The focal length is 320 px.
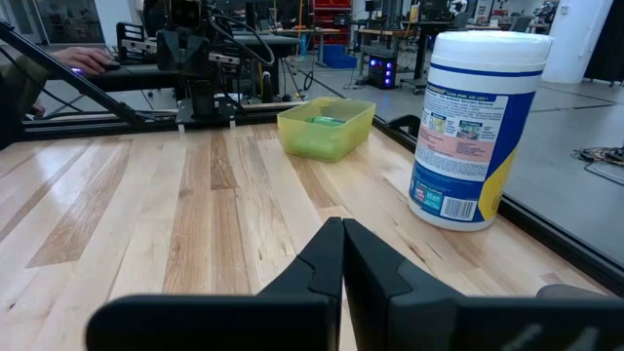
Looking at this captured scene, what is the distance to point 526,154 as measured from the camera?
3.009m

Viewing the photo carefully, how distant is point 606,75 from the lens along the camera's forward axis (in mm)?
5077

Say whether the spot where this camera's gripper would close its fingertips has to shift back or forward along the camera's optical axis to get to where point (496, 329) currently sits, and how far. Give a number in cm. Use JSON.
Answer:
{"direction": "back", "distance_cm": 7.3}

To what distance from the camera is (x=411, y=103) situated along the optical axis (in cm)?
403.3

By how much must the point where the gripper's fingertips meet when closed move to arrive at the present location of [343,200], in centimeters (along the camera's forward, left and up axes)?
(32.9, -3.5, -1.3)

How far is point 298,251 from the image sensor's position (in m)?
0.345

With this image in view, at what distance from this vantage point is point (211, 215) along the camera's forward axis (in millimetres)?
402

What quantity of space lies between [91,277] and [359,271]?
1.075 feet

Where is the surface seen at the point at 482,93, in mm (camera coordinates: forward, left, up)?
(307, -167, 82)

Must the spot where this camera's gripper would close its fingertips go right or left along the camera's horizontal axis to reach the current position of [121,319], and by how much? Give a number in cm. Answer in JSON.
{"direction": "left", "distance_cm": 3.2}

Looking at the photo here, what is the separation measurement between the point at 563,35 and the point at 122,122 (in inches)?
255.11

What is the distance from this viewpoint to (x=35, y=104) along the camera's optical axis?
2.202 ft

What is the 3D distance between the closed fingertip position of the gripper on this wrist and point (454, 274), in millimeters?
257

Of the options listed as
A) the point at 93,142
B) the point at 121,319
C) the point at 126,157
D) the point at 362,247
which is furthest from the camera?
the point at 93,142

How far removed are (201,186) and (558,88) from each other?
21.575 ft

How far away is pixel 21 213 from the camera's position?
403 mm

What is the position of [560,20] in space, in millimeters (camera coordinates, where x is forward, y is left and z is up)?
(4910, -3897, 2445)

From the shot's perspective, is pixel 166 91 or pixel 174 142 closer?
pixel 174 142

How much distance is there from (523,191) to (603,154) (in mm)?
1372

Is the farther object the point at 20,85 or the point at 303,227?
the point at 20,85

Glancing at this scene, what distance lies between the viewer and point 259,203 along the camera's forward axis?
43.2cm

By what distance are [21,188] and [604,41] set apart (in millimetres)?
7049

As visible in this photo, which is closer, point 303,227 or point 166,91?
point 303,227

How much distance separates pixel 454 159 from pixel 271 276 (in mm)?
229

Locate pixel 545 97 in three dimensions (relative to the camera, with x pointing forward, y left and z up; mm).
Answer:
(4927, -3681, 1247)

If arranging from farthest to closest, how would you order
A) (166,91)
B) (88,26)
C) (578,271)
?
(88,26) → (166,91) → (578,271)

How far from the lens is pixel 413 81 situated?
4804 millimetres
